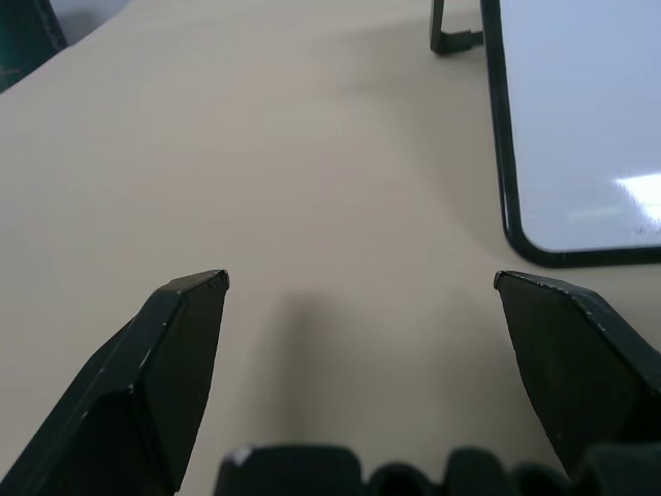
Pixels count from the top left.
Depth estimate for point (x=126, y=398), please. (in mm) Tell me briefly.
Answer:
Approximately 58 mm.
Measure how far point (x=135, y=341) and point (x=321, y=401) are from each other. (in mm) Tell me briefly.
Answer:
~50 mm
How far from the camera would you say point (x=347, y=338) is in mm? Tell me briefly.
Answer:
Around 110 mm.
